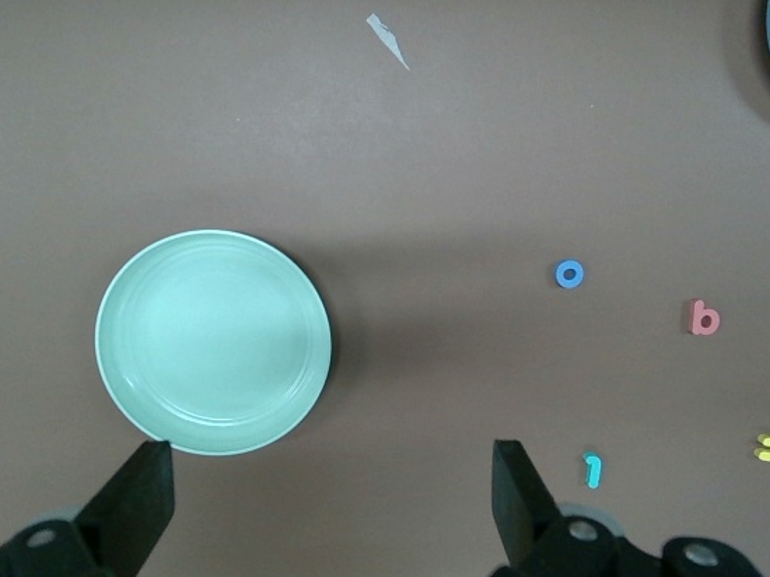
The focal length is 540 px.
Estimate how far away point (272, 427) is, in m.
0.476
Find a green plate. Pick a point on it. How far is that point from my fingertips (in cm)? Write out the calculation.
Where the fingertips would meet: at (334, 452), depth ≈ 16.4 cm
Green plate: at (213, 325), depth ≈ 47.9 cm
Forward = object depth - fingertip depth = 47.9 - 16.4 = 31.5 cm
Right of the fingertips ≈ -12.6 cm
Down from the fingertips ≈ 0.7 cm
Total distance = √(forward² + right² + down²) = √(31.5² + (-12.6)² + 0.7²) = 33.9 cm
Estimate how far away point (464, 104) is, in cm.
46.3
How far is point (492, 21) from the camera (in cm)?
45.4
